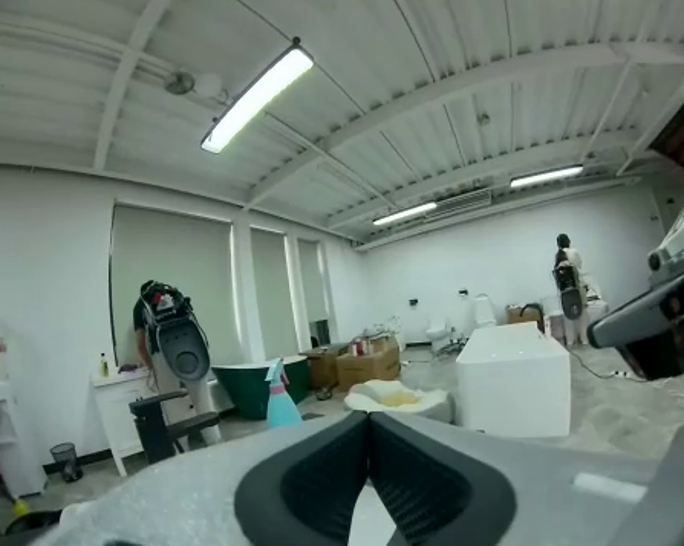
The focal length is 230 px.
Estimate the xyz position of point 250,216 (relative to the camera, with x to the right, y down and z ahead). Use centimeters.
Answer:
(-140.7, -87.9, 346.8)

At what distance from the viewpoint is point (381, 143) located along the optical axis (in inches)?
103.42

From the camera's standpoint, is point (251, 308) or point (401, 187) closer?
point (251, 308)

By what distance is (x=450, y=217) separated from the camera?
4367 millimetres

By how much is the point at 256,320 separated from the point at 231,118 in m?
2.43

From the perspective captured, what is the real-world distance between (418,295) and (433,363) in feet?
5.96

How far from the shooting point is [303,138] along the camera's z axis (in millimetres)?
2127

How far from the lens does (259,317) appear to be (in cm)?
328.2

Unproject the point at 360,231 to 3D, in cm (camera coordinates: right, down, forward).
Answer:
(41.1, -95.0, 526.1)

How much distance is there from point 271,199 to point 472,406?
12.016 feet

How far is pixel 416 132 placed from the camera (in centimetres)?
245.2

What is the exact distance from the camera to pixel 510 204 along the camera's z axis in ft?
12.14

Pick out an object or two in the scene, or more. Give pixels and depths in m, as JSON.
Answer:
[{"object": "spray bottle", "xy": [280, 396], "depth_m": 0.444}]

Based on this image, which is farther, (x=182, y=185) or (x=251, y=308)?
(x=251, y=308)

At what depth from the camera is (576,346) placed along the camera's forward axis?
7.425ft

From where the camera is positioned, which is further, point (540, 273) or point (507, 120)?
point (540, 273)

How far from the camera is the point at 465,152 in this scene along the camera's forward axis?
2.79 m

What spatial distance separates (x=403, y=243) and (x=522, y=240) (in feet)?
8.31
